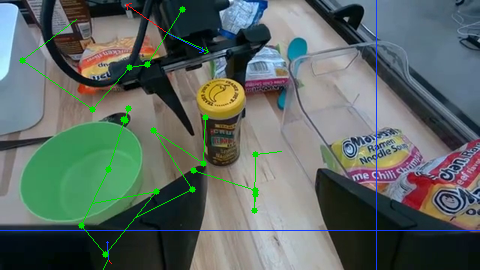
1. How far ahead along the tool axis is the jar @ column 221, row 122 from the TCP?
14.1 cm
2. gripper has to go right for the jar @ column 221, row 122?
No
